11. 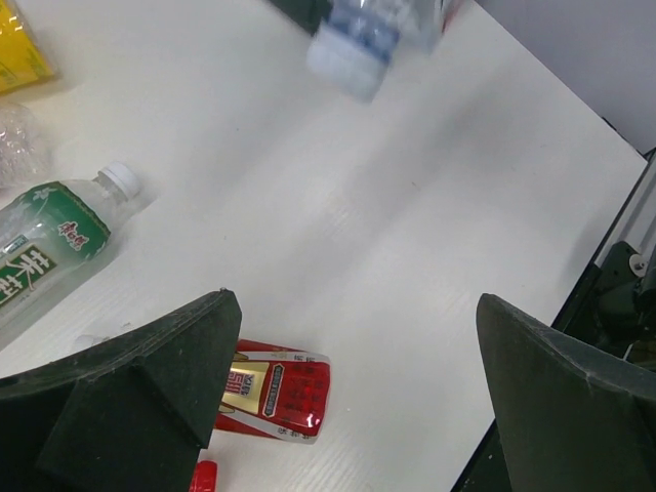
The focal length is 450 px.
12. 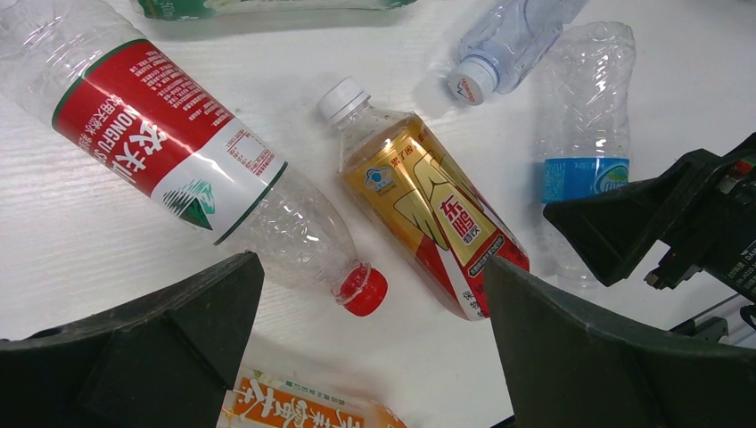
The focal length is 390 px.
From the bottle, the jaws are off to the right as seen in the photo.
